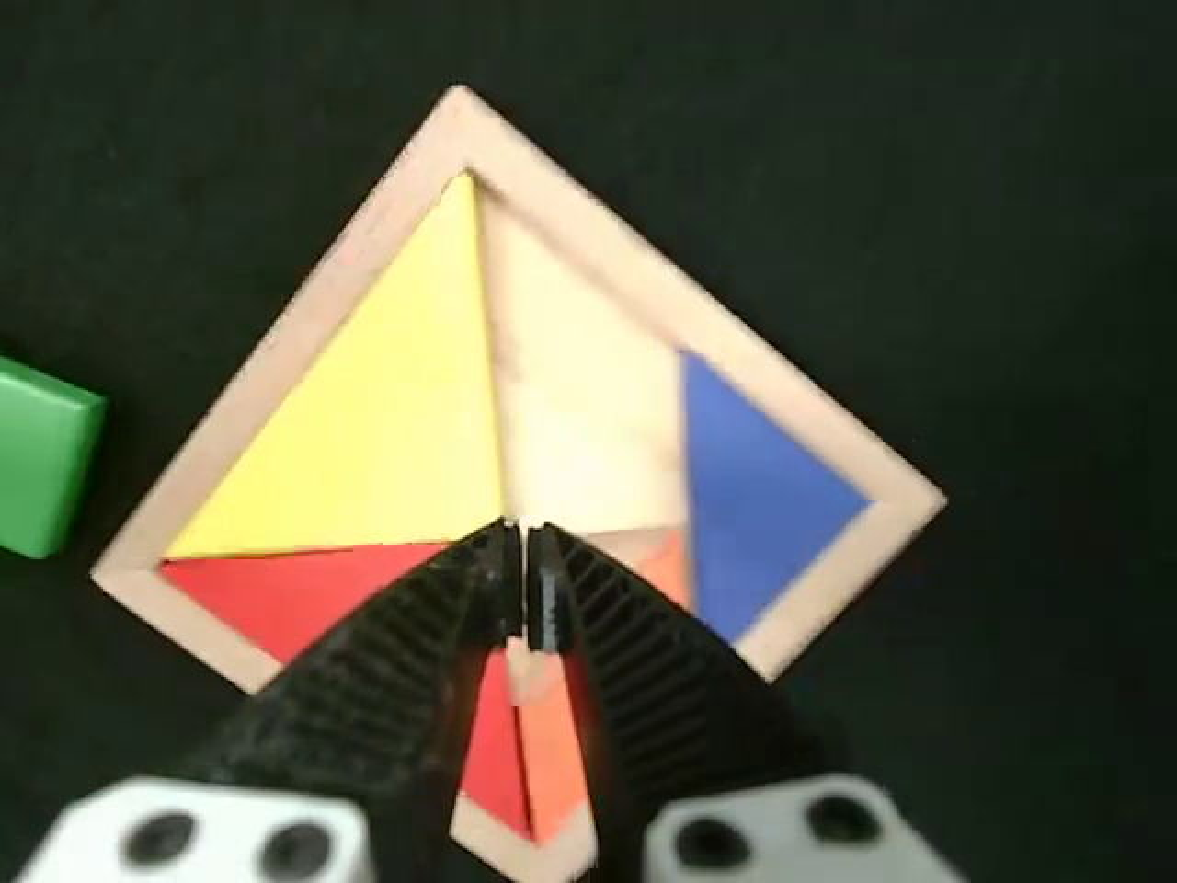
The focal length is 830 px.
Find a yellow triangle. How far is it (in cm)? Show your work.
Location: (377, 451)
Opposite edges: (315, 364), (501, 508)
Apparent span = √((501 − 315)² + (508 − 364)²) = 235 px
True span ≈ 4.7 cm
Depth = focal length × true span ÷ apparent span = 830 × 4.7 ÷ 235 = 16.6 cm
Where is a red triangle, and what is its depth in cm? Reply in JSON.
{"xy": [280, 598], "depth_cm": 17.8}
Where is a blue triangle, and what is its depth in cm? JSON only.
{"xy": [769, 504], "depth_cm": 17.4}
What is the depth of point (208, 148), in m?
0.165
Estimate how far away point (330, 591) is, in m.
0.178
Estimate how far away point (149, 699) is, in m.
0.189
